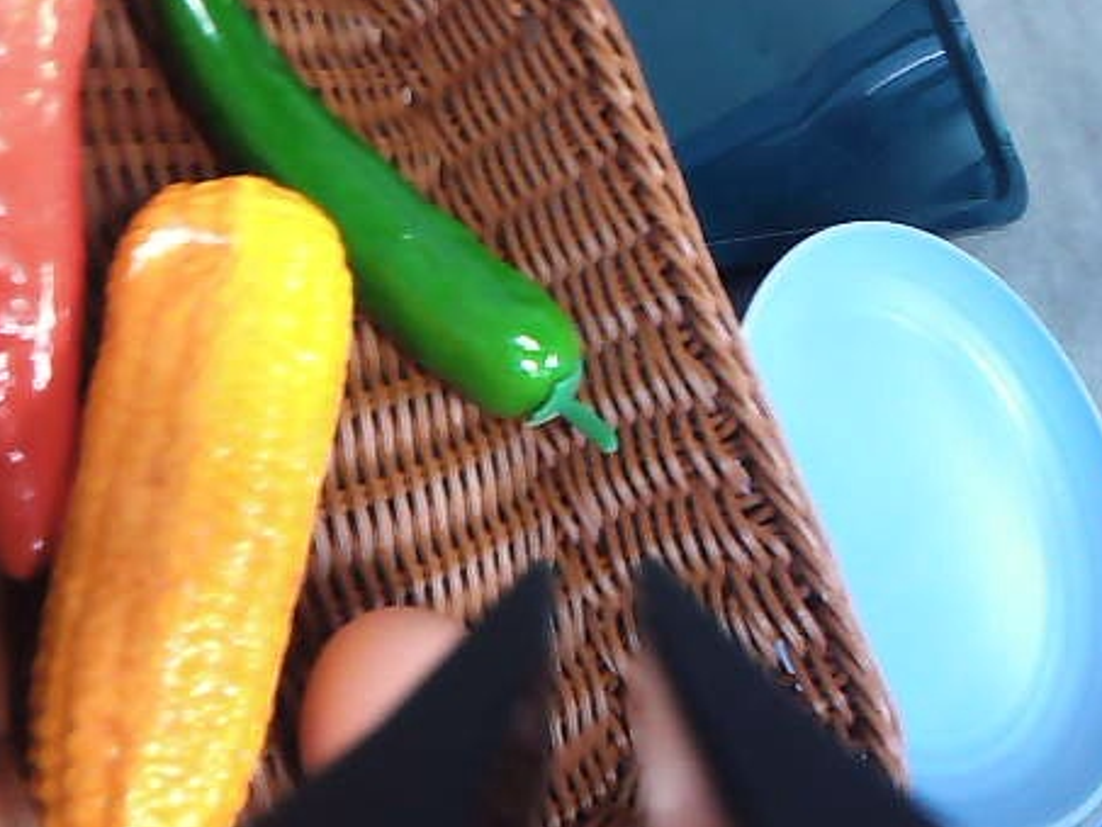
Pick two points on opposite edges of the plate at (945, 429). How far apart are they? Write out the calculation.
Real size ≈ 20.2 cm
Edges: (867, 225), (1086, 813)
Size in pixels = sqrt((1086 - 867)^2 + (813 - 225)^2) = 627 px
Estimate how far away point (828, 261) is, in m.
0.381
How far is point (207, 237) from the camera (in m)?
0.216
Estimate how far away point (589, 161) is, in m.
0.286
